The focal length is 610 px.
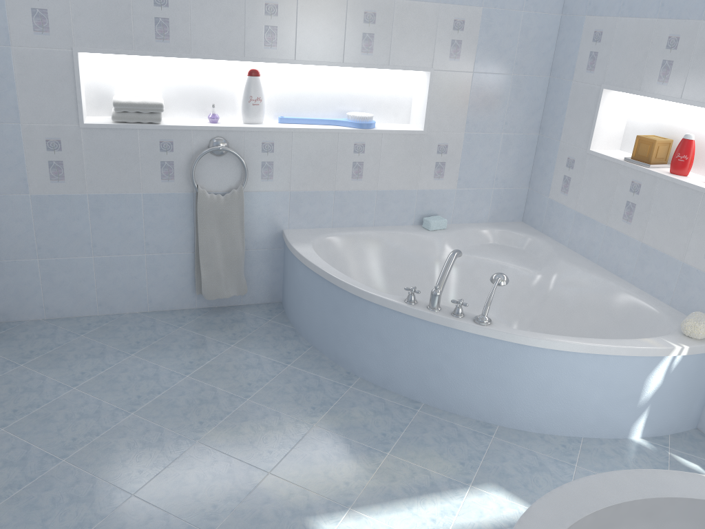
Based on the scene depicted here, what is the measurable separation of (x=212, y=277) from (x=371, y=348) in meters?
1.01

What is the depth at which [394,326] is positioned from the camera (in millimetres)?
2677

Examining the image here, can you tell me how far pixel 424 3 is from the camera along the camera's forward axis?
10.3 ft

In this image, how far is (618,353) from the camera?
242 centimetres

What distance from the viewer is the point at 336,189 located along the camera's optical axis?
339cm

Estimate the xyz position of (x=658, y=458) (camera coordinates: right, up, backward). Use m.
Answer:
(1.25, -0.79, -2.49)

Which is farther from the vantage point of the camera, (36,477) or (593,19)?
(593,19)

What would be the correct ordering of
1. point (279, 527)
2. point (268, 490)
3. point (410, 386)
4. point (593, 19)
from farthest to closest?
point (593, 19) > point (410, 386) > point (268, 490) > point (279, 527)

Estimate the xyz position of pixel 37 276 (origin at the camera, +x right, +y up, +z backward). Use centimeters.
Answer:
(-158, -6, -306)

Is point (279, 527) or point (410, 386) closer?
point (279, 527)

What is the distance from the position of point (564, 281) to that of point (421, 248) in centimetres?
79

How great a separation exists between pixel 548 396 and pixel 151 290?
2.07m

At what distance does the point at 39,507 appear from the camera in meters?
2.01

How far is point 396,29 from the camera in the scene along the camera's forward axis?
316cm

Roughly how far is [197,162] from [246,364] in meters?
1.05

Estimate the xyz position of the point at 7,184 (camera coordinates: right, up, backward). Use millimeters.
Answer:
(-1618, 373, -2862)

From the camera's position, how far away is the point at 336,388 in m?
2.77

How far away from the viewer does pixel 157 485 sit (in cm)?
214

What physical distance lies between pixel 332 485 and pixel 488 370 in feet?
2.65

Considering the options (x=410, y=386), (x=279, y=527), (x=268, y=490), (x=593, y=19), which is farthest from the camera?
(x=593, y=19)

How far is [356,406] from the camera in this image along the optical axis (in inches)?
105

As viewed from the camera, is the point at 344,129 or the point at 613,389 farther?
the point at 344,129

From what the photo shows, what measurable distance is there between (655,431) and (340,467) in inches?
54.3
